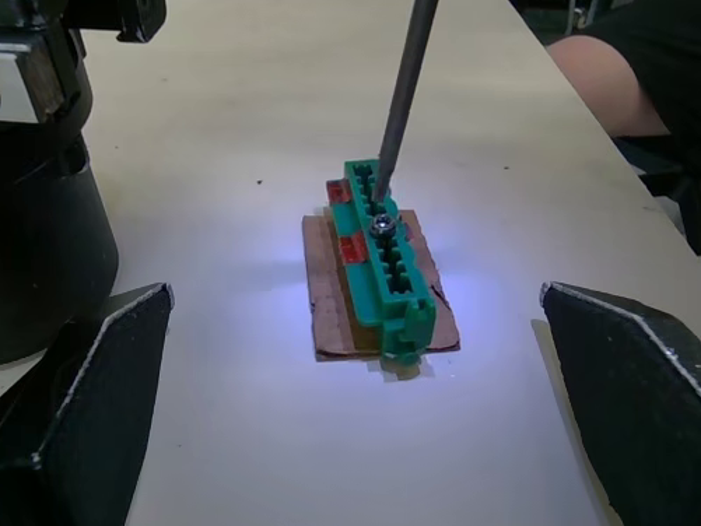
How much distance lies between the spot at pixel 416,465 and the spot at pixel 241,439, point to point in inches? Roughly is fine.
1 inch.
Distance of the spot at pixel 621,516 from camera < 8 inches?
Yep.
Compute the depth of the spot at pixel 181,452 in camera coordinates. Report lengths in inches. Roughly is fine.
4 inches.
Between the spot at pixel 178,67 and the spot at pixel 510,147, what's closest to the camera?
The spot at pixel 510,147.
Where along the depth axis is the spot at pixel 129,449, counting from the camera in inches? Roughly is fine.
3 inches.
If I'm looking through this camera, how far away is the spot at pixel 416,465 in inches? Roughly is fine.
4 inches.
